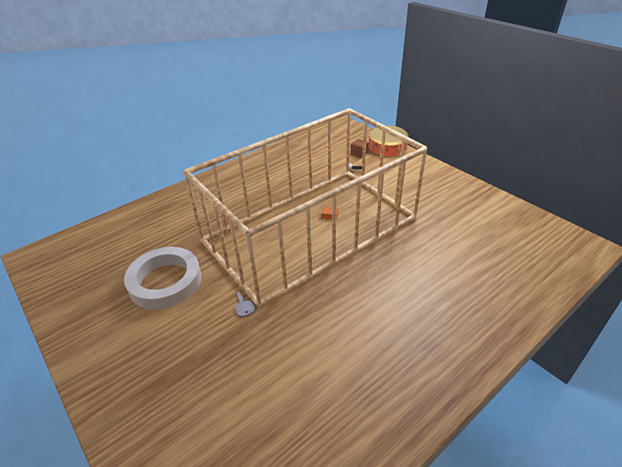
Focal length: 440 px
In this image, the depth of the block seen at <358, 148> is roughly 93.8 centimeters.
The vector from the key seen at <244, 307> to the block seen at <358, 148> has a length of 46.0 centimeters.
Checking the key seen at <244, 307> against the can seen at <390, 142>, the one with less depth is the key.
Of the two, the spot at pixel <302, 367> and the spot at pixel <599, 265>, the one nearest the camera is the spot at pixel <302, 367>.
